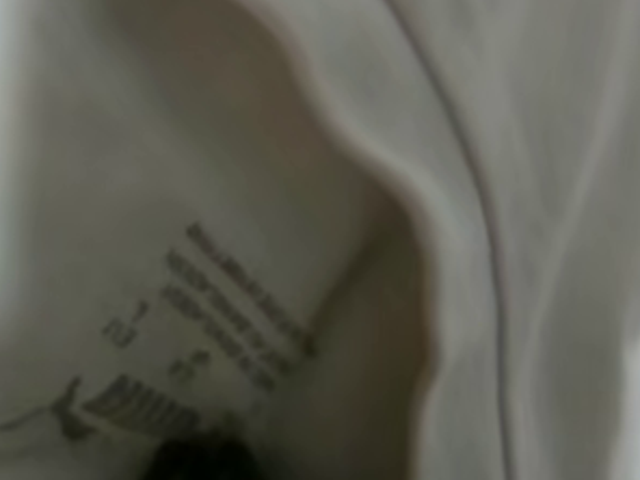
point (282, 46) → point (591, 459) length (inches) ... 3.1
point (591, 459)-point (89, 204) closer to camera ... point (89, 204)
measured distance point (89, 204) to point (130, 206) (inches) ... 0.2
